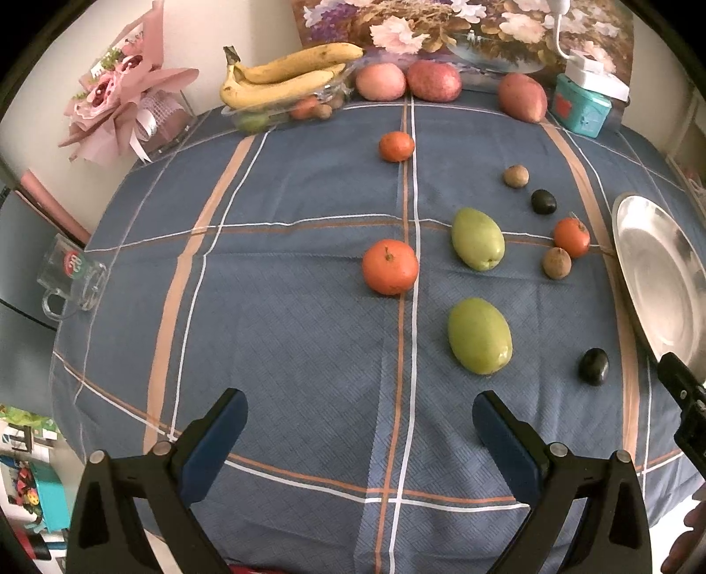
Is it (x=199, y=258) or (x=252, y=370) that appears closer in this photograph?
(x=252, y=370)

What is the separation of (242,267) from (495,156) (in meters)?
0.28

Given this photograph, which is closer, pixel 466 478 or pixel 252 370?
pixel 466 478

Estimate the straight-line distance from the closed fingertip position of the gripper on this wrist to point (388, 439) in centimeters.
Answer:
5.9

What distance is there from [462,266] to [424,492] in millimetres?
163

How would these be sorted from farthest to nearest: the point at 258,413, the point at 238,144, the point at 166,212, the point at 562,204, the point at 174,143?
the point at 174,143 > the point at 238,144 > the point at 166,212 > the point at 562,204 > the point at 258,413

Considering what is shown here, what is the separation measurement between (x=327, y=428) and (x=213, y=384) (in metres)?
0.10

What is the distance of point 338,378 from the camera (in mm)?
178

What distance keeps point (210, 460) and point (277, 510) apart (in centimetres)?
12.2

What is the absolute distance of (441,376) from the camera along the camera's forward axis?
0.17 meters

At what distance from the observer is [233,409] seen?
8.9 cm

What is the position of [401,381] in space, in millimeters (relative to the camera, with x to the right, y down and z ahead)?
(29, 47, 171)

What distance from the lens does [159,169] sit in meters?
0.35

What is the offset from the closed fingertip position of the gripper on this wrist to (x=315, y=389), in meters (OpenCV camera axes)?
(-0.028, 0.019, 0.047)

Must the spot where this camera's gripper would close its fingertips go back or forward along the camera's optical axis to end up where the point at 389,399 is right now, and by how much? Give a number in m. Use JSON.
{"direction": "forward", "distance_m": 0.037}

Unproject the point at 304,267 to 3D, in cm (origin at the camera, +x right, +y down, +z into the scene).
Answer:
(-4.2, -3.4, 21.3)

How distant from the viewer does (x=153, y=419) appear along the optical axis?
0.608ft

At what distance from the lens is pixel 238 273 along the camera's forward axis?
223 millimetres

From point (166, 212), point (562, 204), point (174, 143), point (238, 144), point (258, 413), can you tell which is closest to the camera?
point (258, 413)

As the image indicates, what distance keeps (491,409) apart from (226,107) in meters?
0.46

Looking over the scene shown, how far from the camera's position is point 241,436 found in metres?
0.17

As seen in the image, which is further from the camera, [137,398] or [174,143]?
[174,143]

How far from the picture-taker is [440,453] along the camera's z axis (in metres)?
0.15

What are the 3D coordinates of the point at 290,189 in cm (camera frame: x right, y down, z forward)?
(-6.8, -12.2, 25.2)

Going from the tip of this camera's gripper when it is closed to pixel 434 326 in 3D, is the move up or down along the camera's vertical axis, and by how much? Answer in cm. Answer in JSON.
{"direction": "up", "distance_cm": 2.3}

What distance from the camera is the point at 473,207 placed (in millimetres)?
212

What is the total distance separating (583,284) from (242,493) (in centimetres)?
32.1
